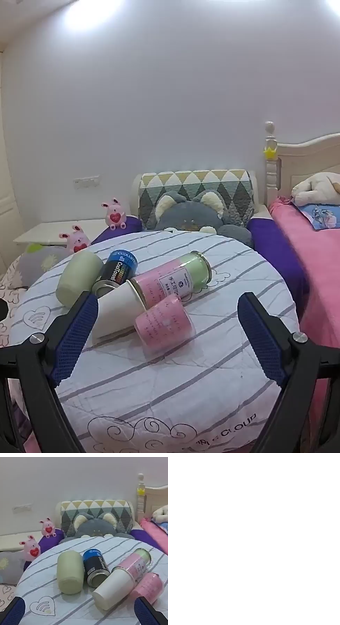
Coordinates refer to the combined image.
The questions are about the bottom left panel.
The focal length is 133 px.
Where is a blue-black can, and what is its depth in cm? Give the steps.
Position in the image: (95, 568)
Endpoints: (84, 572), (105, 562)
Span in the image = √((105 - 84)² + (572 - 562)²) = 23 px
True span ≈ 6.0 cm
Depth = focal length · true span / span in the image = 133 · 6.0 / 23 = 34.7 cm
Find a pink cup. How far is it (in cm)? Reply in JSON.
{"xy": [147, 588], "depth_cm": 25.6}
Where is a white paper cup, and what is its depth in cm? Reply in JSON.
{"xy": [113, 590], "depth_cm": 27.1}
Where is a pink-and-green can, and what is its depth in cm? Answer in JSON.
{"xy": [135, 563], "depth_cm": 32.7}
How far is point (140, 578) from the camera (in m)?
0.357
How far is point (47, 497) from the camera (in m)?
1.243
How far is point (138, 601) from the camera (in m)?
0.100
